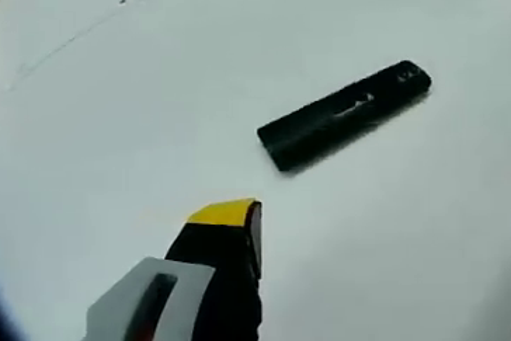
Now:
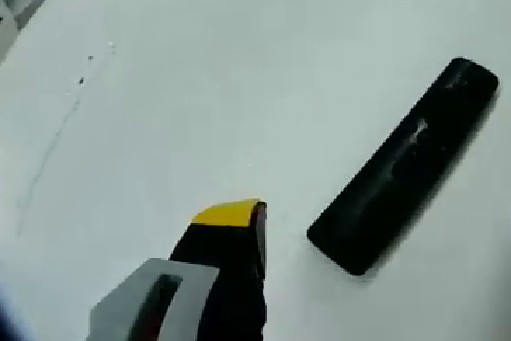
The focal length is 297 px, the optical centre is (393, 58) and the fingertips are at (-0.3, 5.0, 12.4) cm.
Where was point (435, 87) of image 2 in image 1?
[384, 74]
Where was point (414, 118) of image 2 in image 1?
[360, 87]
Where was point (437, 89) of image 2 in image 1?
[384, 75]
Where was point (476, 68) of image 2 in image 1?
[418, 69]
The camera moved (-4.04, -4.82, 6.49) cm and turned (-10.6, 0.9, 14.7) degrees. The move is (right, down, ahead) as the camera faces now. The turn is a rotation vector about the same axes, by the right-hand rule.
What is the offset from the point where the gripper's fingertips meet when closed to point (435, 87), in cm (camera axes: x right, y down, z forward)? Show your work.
Same point in image 1: (384, 74)
Lens distortion: small
With the camera's turn undone = (384, 74) rotated by (10.6, -0.9, -14.7) degrees = (377, 22)
Parallax in y = 22 − 87 = -65 px
Pixels from centre = 22 − 58 = -36 px
Depth = (focal length × move down − pixels from centre × move ahead) / parallax = (297 × (-4.82) − (-36) × 6.49) / (-65) = (-1431.54 − (-233.64)) / (-65) = -1197.9 / (-65) = 18.4 cm
Right of the camera = (x − centre x) × depth / focal length = (435 − 393) × 18.4 / 297 = 2.6 cm
Down from the camera = (y − centre y) × depth / focal length = (87 − 58) × 18.4 / 297 = 1.8 cm
Offset = (right, down, depth) − fingertips = (2.6, 1.8, 18.4) − (-0.3, 5.0, 12.4) = (2.9, -3.2, 6.0) cm
Is that point where the fingertips would close? no
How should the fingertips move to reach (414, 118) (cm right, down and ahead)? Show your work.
Same point in image 1: (360, 87)
Lens distortion: small
With the camera's turn undone = (360, 87) rotated by (10.6, -0.9, -14.7) degrees = (357, 41)
Parallax in y = 41 − 118 = -77 px
Pixels from centre = 41 − 58 = -17 px
Depth = (focal length × move down − pixels from centre × move ahead) / parallax = (297 × (-4.82) − (-17) × 6.49) / (-77) = (-1431.54 − (-110.33)) / (-77) = -1321.21 / (-77) = 17.2 cm
Right of the camera = (x − centre x) × depth / focal length = (414 − 393) × 17.2 / 297 = 1.2 cm
Down from the camera = (y − centre y) × depth / focal length = (118 − 58) × 17.2 / 297 = 3.5 cm
Offset = (right, down, depth) − fingertips = (1.2, 3.5, 17.2) − (-0.3, 5.0, 12.4) = (1.5, -1.5, 4.8) cm
Is that point where the fingertips would close? no
